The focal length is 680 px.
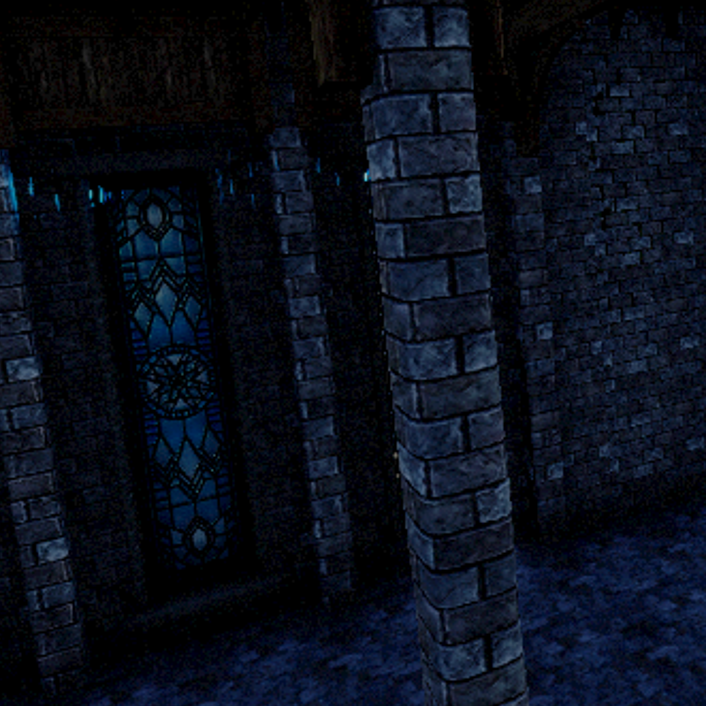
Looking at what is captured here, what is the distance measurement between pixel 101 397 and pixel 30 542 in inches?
61.8

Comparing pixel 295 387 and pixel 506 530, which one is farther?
pixel 295 387

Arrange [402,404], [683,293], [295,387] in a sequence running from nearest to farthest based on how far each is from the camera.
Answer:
[402,404] < [295,387] < [683,293]

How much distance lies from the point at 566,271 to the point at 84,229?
5833 mm

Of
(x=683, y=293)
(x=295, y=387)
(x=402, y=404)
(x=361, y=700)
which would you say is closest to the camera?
(x=402, y=404)

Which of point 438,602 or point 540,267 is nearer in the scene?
point 438,602

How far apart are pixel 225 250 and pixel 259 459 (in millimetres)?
2524

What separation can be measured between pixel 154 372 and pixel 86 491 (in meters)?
1.43

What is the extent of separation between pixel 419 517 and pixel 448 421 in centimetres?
57

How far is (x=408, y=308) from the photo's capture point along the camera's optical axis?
3402 mm

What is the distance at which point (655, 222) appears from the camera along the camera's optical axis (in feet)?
29.7

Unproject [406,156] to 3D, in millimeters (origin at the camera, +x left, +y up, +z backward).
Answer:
(-266, 965, -3222)

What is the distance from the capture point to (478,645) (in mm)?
3803

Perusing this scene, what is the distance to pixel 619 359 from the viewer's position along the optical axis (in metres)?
9.31

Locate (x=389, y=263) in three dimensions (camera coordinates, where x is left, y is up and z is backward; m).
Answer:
(-0.20, 0.48, -3.50)

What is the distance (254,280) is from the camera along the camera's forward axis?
8.12 metres

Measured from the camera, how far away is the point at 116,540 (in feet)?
27.4

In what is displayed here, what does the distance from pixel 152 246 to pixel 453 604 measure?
5714mm

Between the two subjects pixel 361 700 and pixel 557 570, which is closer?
pixel 361 700

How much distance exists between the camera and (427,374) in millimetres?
3454

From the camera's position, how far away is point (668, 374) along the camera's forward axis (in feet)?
31.4

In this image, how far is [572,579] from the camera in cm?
863

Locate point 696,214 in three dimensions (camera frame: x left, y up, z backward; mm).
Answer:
(-5000, 2019, -9196)
